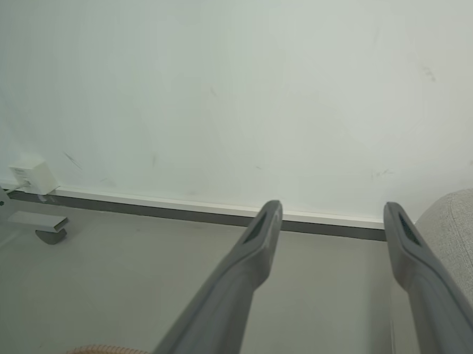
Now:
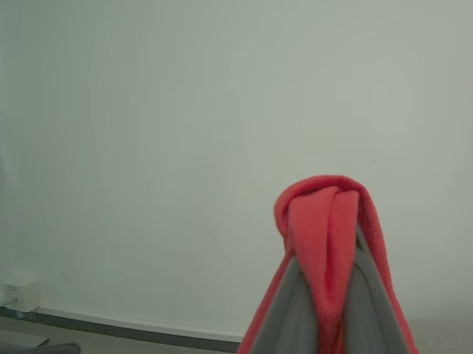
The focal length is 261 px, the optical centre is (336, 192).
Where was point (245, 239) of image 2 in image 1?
[254, 98]
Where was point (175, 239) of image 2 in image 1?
[171, 102]
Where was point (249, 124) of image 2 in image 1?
out of view
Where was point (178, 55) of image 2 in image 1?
out of view
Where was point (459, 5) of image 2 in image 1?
out of view
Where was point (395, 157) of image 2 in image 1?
out of view
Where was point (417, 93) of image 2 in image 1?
out of view
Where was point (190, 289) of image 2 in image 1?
[201, 163]
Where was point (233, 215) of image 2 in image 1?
[235, 64]
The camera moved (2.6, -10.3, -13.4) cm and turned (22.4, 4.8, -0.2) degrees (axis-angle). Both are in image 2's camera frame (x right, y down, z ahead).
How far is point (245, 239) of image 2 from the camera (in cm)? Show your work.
Same point in image 1: (254, 98)
Lens distortion: small
Corrected for the turn = (254, 98) rotated by (-22.4, -4.8, 0.2) degrees = (235, 202)
Parallax in y = 202 - 239 = -37 px
Pixels from centre = 202 - 192 = 10 px
Depth = (focal length * move down - pixels from centre * move ahead) / parallax = (261 * (-10.3) - 10 * (-13.4)) / (-37) = (-2688.3 - (-134)) / (-37) = -2554.3 / (-37) = 69.0 cm
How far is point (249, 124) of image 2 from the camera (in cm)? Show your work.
Same point in image 1: out of view, so can't triangulate
Depth ≈ 62.7 cm
